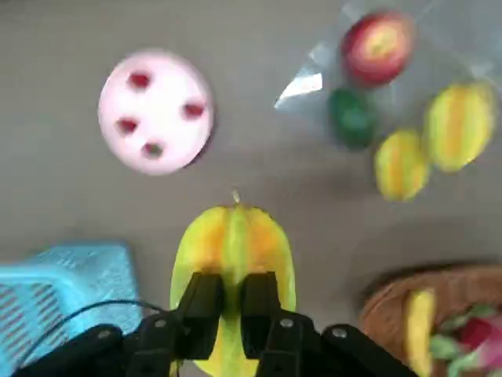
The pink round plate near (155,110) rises 0.020 m from the table.
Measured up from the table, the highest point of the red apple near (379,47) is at 0.161 m.
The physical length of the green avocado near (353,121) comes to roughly 0.093 m.
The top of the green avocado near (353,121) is 0.084 m above the table.
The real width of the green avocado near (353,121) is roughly 0.057 m.
